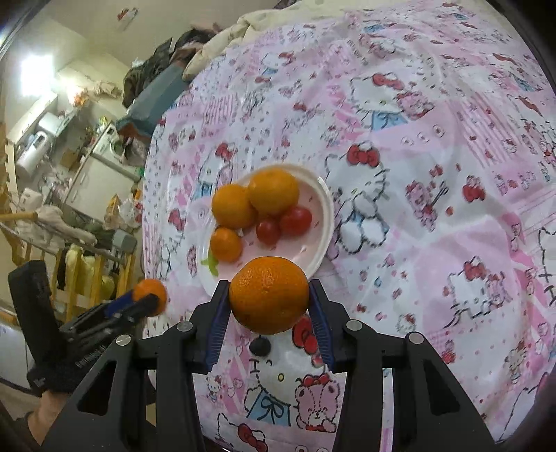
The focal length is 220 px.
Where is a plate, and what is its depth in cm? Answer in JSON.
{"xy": [305, 250], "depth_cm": 23.6}
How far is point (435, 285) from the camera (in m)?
0.139
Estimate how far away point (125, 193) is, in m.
2.227
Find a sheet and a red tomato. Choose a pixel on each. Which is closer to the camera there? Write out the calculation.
Sheet: at (421, 113), depth ~ 18.6 cm
Red tomato: at (296, 220), depth ~ 23.5 cm
Compare the depths: 18.6 < 23.5
Closer: sheet
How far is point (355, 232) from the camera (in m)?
0.203
